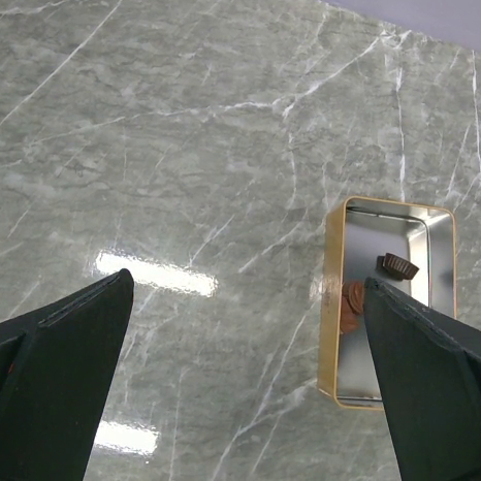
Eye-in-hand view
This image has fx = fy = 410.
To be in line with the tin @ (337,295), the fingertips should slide 7.3 centimeters right.
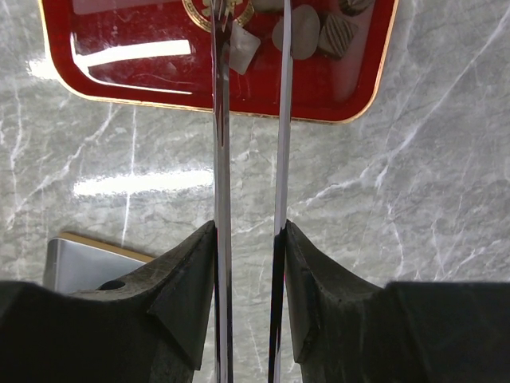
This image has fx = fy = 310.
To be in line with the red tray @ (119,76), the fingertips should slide 10.7 centimeters left.
